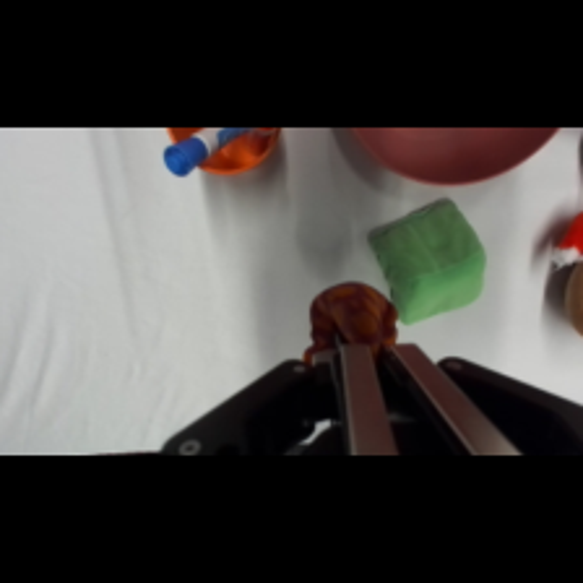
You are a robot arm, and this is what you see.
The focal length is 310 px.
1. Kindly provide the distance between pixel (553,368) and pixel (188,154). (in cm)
40.6 centimeters
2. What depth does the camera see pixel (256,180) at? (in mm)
292 millimeters
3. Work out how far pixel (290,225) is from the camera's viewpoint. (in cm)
30.2 centimeters
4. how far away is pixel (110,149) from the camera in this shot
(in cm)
28.8 centimeters
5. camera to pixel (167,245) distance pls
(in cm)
31.1 centimeters
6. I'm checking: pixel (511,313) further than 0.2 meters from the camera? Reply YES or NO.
YES
